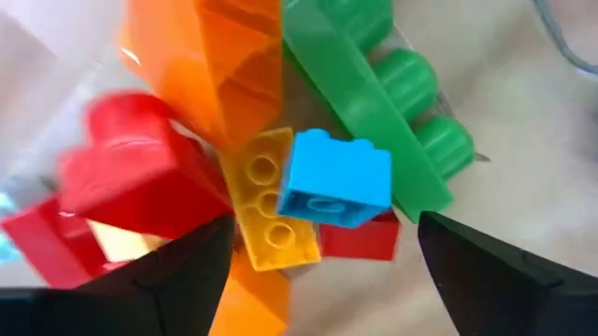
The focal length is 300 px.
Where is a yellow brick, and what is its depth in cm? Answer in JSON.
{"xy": [278, 237], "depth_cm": 12.2}
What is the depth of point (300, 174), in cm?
8.8
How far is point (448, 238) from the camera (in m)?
0.087
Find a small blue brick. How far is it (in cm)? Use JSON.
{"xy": [334, 187], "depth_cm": 8.8}
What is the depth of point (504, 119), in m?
0.143
